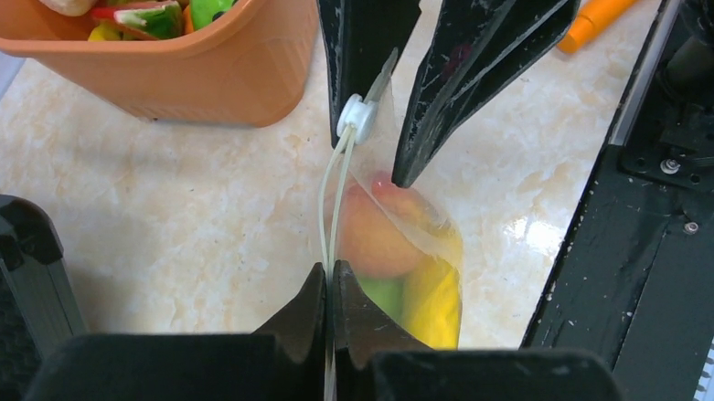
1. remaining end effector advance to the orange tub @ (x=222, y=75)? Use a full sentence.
Moving straight along its axis, the tool tip reaches the level of the orange tub @ (x=222, y=75) after 0.214 m.
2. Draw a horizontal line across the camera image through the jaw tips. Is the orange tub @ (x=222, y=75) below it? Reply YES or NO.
NO.
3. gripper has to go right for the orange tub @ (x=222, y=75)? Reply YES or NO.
NO
